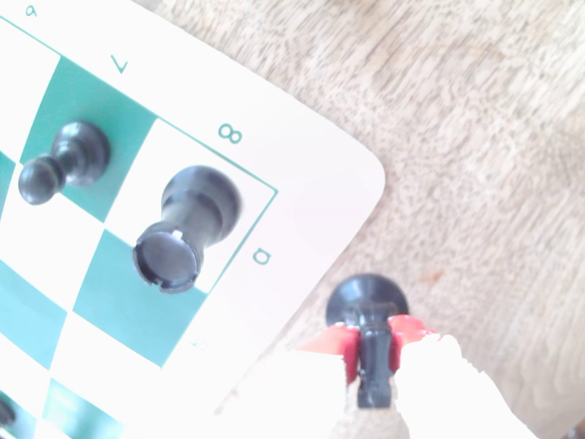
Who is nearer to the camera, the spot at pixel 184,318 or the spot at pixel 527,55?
the spot at pixel 527,55
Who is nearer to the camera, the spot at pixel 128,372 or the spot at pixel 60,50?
the spot at pixel 60,50
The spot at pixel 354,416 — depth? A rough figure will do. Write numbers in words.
fifteen centimetres
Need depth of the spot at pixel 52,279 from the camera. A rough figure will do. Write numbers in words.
fourteen centimetres
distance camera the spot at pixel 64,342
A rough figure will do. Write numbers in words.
fifteen centimetres
